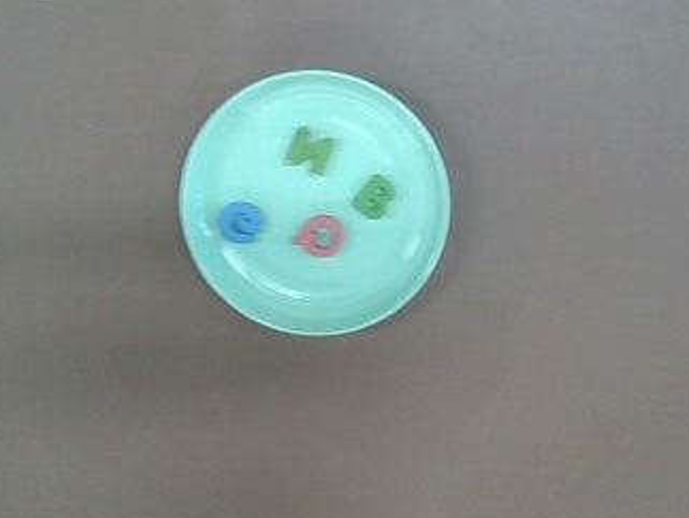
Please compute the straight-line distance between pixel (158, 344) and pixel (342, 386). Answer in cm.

15.0 cm

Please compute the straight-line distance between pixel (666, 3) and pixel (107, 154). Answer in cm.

43.4 cm

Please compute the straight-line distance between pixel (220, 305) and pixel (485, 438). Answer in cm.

23.8 cm

